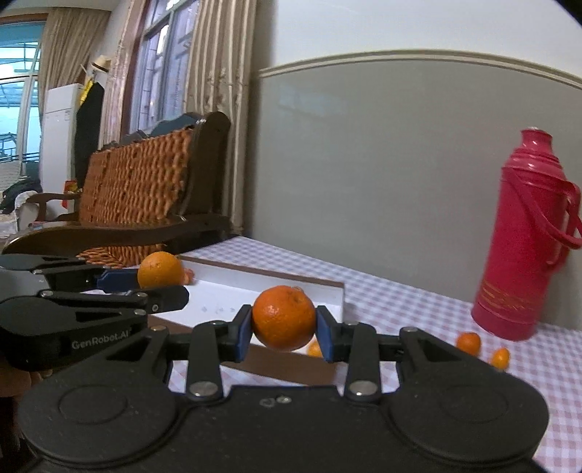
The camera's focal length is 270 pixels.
The checked tabletop at (418, 302) appears at a camera distance of 49 centimeters.
Going straight from the checked tabletop at (418, 302) to the surface at (92, 318) covers 53 centimeters.
Going straight from the surface at (360, 100) to the surface at (132, 66) covers 199 centimeters.
In camera coordinates, the surface at (290, 360) has a depth of 27 centimeters.
A straight line from the surface at (332, 87) to the surface at (179, 281) would be 66 centimeters long.
Of the two, the surface at (92, 318) and the surface at (179, 281), the farther is the surface at (179, 281).
The camera sees the surface at (332, 87) at a depth of 63 centimeters.
